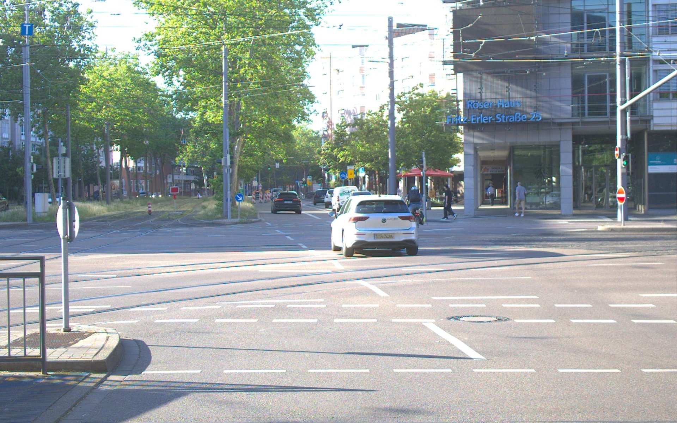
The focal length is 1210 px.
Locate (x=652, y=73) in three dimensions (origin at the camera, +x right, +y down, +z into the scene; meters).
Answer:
(16.20, -6.81, 61.79)

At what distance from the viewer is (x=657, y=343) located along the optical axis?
40.8 feet

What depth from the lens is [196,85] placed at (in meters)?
73.1

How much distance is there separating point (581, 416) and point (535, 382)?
4.89ft

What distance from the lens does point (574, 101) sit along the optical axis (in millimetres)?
62620

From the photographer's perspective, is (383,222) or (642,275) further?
(383,222)

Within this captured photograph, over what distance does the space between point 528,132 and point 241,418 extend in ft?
186

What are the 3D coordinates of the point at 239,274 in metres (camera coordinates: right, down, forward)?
(-1.78, 1.23, 22.21)

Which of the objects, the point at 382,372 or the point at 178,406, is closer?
the point at 178,406

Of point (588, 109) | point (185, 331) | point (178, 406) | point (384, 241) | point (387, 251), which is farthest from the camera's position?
point (588, 109)

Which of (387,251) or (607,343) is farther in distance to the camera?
(387,251)

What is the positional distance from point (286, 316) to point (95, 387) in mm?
5588

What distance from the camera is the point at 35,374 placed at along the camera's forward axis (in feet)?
33.0

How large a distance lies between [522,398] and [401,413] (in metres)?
1.17

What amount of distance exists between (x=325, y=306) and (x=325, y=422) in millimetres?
7980

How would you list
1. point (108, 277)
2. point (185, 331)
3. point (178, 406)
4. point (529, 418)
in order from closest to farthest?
point (529, 418)
point (178, 406)
point (185, 331)
point (108, 277)

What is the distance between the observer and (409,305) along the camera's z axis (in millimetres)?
16083

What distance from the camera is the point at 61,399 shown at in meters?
8.90

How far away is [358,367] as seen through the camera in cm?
1065

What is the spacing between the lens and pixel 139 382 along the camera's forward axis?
32.3ft

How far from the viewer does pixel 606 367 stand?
10.6m

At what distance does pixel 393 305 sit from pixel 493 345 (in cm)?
438

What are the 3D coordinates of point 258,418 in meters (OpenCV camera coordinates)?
(-0.53, 1.42, 8.20)
